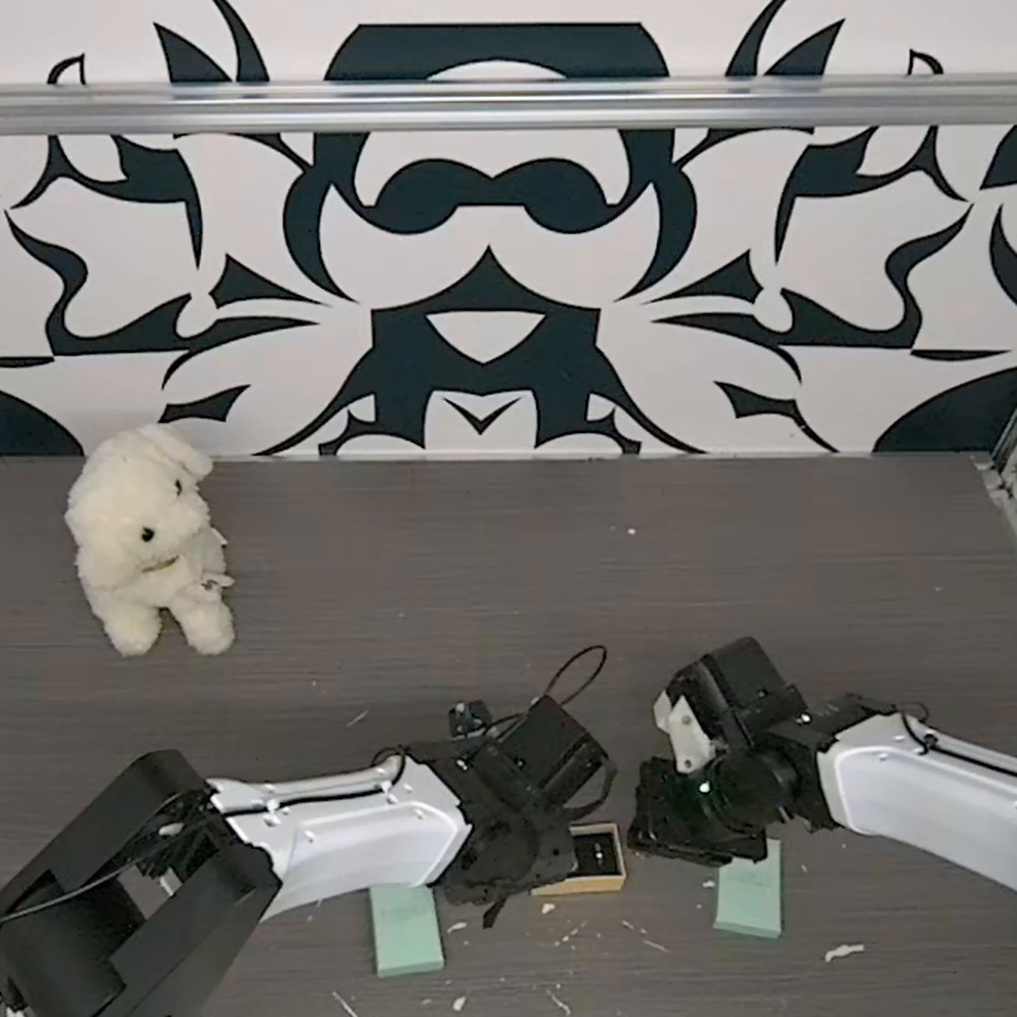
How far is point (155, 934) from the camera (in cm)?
48.9
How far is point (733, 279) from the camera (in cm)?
110.3
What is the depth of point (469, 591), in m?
1.128
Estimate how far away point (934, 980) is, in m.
0.888
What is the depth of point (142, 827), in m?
0.512
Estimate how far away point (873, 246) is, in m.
1.075
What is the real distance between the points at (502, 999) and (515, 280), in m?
0.661
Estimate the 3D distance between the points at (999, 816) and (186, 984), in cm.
39.1
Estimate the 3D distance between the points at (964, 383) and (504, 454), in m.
0.495
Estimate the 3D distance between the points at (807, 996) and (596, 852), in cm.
19.3
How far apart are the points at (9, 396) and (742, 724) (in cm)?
85.0
